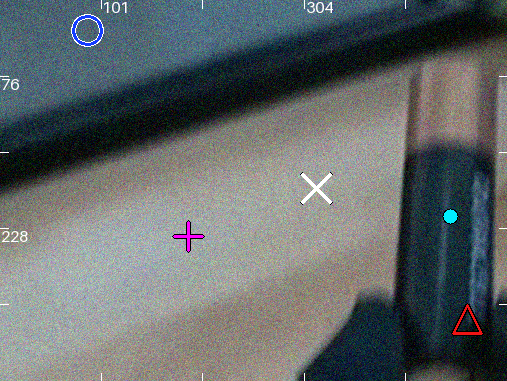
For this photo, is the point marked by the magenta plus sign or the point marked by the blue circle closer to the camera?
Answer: point marked by the magenta plus sign
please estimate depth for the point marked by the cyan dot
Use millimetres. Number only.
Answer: 105
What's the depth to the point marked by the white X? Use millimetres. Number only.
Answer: 303
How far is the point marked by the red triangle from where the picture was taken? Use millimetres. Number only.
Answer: 98
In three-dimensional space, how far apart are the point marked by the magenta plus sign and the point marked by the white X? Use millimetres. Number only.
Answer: 53
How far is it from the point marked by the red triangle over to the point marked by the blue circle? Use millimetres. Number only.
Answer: 2285
